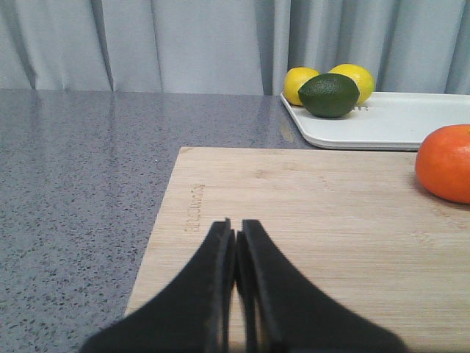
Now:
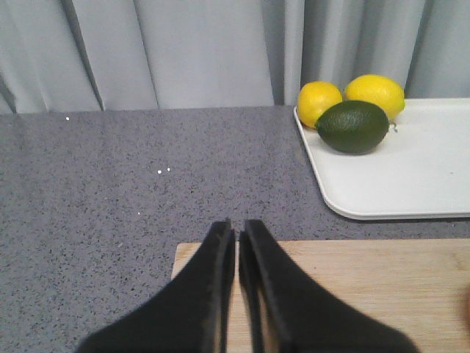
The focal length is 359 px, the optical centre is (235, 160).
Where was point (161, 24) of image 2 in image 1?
[171, 16]
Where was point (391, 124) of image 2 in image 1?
[363, 106]
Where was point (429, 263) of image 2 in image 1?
[390, 163]
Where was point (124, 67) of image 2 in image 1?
[136, 52]
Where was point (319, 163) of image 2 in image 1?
[304, 122]
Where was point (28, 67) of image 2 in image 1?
[52, 48]
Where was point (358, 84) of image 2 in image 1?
[335, 71]
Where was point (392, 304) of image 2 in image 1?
[358, 180]
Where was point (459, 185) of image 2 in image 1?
[418, 135]
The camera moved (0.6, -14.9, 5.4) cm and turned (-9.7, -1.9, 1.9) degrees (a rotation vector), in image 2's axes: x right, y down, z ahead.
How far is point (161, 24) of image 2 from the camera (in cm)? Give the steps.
Same point in image 1: (171, 16)
Lens distortion: small
With the camera's turn undone = (171, 16) rotated by (9.7, 1.9, -1.9) degrees = (172, -57)
Parallax in y = -57 - 24 = -81 px
Pixels from centre = -57 - 160 = -217 px
Depth = (focal length * move down - pixels from centre * move ahead) / parallax = (359 * (-14.9) - (-217) * 5.4) / (-81) = (-5349.1 - (-1171.8)) / (-81) = -4177.3 / (-81) = 51.6 cm
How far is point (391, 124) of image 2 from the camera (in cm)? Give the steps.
Same point in image 1: (363, 106)
Lens distortion: small
With the camera's turn undone = (363, 106) rotated by (9.7, 1.9, -1.9) degrees = (379, 36)
Parallax in y = 36 - 124 = -88 px
Pixels from centre = 36 - 160 = -124 px
Depth = (focal length * move down - pixels from centre * move ahead) / parallax = (359 * (-14.9) - (-124) * 5.4) / (-88) = (-5349.1 - (-669.6)) / (-88) = -4679.5 / (-88) = 53.2 cm
